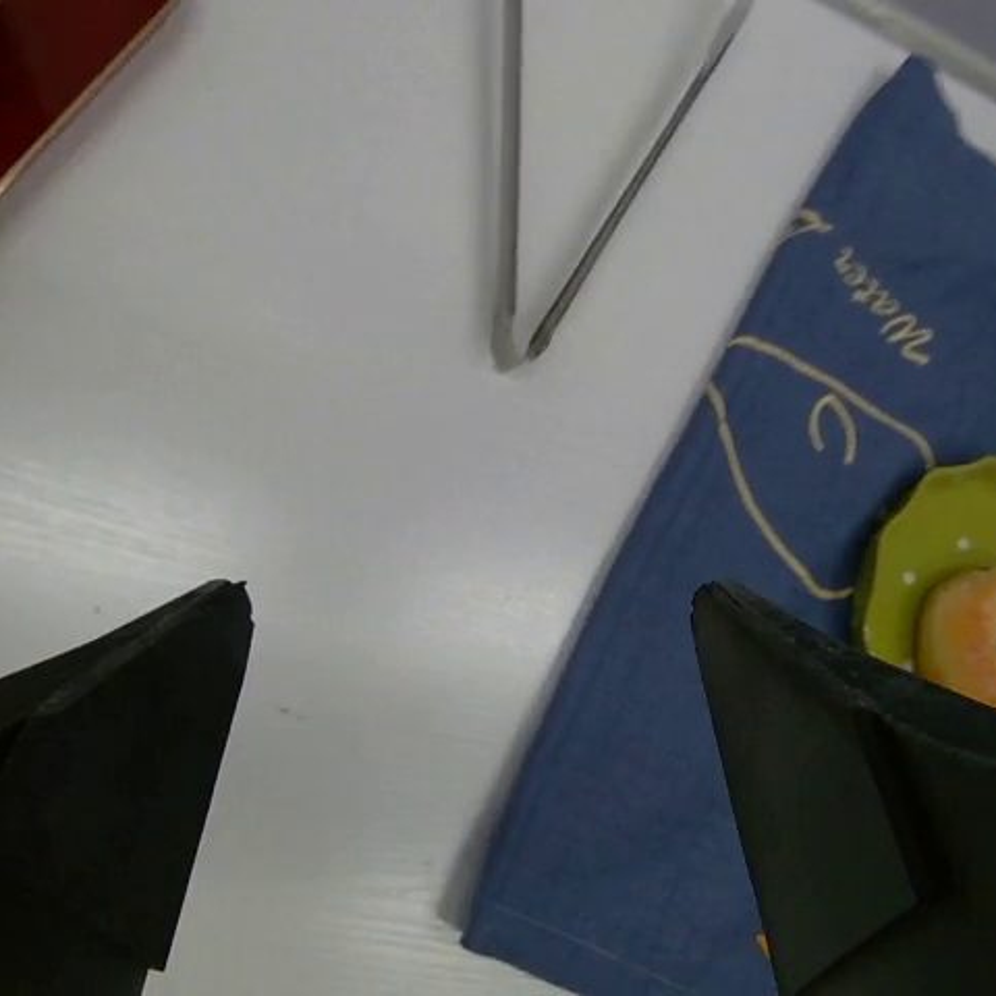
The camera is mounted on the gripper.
- What's the along-axis gap between the gripper tips and the red tray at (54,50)? A rough figure will do. Say it as you would aloud.
- Twenty-six centimetres
- How far should you strafe to line up with the blue cloth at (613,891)? A rough figure will do. Say it as you would aloud.
- Right by six centimetres
- Need to know: does aligning with the red tray require a leftward move of the jaws?
- Yes
- Check whether the green plate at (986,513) sits less than 20 centimetres away from the jaw tips.
- No
